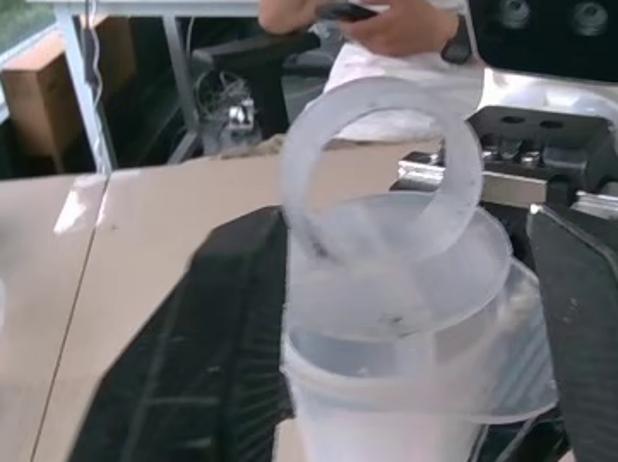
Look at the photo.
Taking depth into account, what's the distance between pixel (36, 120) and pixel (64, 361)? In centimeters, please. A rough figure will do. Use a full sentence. Taking depth into account, pixel (36, 120) and pixel (64, 361) are 113 cm apart.
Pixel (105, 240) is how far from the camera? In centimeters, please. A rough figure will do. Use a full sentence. In camera coordinates, pixel (105, 240) has a depth of 50 cm.
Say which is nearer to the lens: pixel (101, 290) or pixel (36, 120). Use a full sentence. Of pixel (101, 290) and pixel (36, 120), the camera is closer to pixel (101, 290).
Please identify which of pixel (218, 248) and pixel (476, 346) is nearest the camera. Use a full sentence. Measured from the camera, the closer of pixel (218, 248) and pixel (476, 346) is pixel (218, 248).
